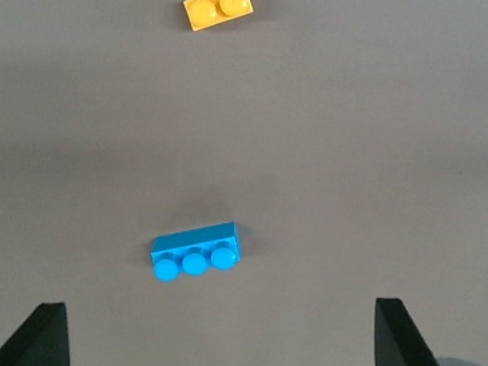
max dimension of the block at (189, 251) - 95 mm
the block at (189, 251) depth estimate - 564 mm
